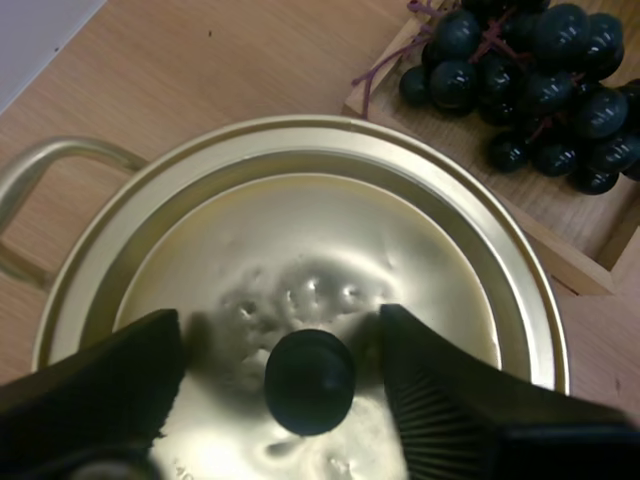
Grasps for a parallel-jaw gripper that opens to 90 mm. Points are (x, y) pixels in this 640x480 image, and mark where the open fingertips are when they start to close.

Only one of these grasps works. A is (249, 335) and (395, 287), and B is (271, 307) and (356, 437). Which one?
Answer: B

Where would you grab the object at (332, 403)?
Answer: [[231, 399], [382, 344]]

